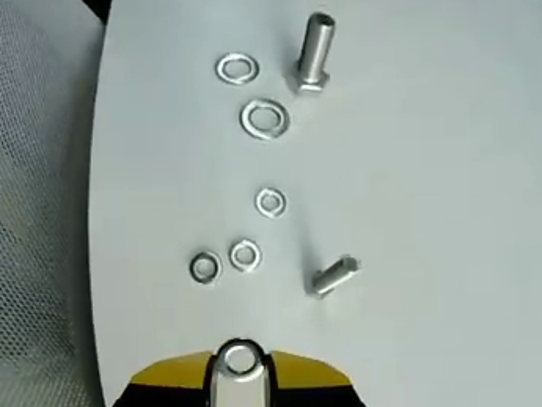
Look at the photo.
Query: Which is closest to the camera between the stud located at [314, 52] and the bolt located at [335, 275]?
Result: The bolt
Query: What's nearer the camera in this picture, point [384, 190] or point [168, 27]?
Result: Point [384, 190]
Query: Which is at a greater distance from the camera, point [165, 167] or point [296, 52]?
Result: Point [296, 52]
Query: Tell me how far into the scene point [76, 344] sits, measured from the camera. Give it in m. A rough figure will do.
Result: 0.19 m
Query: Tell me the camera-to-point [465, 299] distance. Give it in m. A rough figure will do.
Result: 0.21 m
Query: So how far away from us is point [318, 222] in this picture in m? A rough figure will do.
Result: 0.22 m
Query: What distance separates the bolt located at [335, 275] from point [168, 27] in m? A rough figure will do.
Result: 0.27 m
